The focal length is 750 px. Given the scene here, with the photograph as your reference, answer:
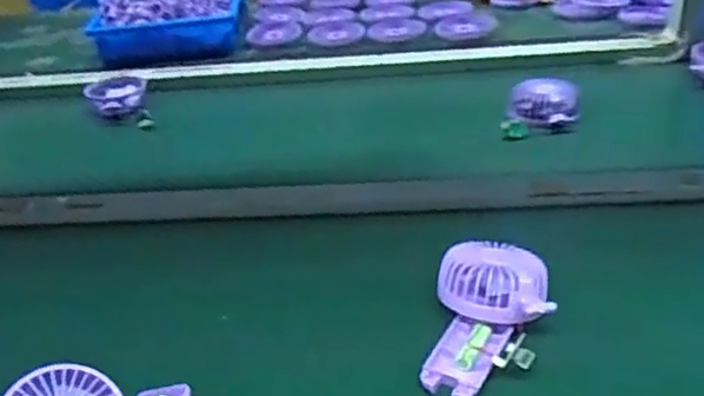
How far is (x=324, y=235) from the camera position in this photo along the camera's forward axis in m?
0.79

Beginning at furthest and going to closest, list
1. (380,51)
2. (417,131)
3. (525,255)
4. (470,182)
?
1. (380,51)
2. (417,131)
3. (470,182)
4. (525,255)

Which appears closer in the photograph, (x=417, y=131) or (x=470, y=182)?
(x=470, y=182)

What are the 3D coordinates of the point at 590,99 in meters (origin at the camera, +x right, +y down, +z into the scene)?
(0.340, -0.141, 1.102)

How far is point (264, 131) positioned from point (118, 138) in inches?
8.62

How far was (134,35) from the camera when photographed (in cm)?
126.6

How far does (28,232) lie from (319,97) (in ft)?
1.51

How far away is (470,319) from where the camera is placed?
63.2 cm

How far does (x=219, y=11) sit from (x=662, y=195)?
796 mm

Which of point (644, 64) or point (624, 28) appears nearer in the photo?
point (644, 64)

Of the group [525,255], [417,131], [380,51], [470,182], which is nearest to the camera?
[525,255]

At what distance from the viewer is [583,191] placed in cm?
80.4

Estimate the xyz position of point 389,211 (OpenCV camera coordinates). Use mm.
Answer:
(39, 14, 795)

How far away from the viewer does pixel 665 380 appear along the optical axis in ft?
1.86

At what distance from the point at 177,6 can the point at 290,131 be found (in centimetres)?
39.2

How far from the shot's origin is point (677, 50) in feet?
3.84

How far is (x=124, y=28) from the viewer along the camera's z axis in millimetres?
1270

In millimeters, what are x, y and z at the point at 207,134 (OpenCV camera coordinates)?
(-210, -92, 1072)

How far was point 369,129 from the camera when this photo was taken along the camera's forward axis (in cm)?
107.1

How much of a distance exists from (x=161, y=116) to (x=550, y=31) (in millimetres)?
665

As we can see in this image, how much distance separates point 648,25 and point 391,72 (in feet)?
1.53

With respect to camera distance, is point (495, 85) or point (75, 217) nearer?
point (75, 217)

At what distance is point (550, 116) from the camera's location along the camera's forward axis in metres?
0.98
